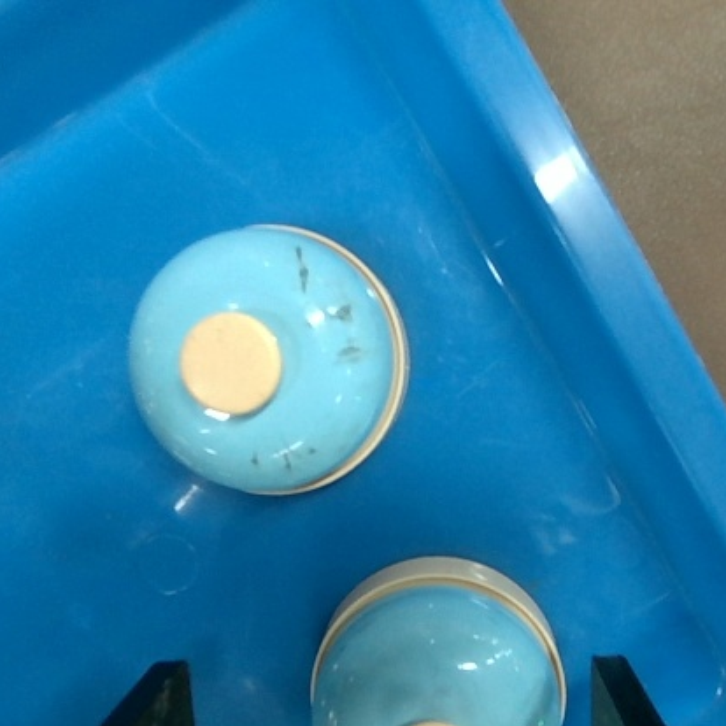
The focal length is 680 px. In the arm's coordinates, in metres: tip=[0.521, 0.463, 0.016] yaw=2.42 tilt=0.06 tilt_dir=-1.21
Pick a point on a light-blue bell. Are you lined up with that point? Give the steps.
Light-blue bell: at (435, 711)
Going straight down, the gripper lands at: (391, 670)
Error right in the image ≈ 0.011 m
Error up in the image ≈ 0.002 m
Image right, in the arm's axes = (cos(yaw), sin(yaw)) = (cos(2.42), sin(2.42)) = (-0.751, 0.661)
Image up, in the arm's axes = (-sin(yaw), cos(yaw)) = (-0.661, -0.751)
Move = error right × image right + error up × image up = 0.011 × (-0.751, 0.661) + 0.002 × (-0.661, -0.751) = (-0.010, 0.006) m
Target = tip + move = (0.521, 0.463) + (-0.010, 0.006) = (0.511, 0.469) m
Distance to move = √((-0.010)² + 0.006²) = 0.012 m
Lined up (within 0.02 m)? 0.012 < 0.02, so yes
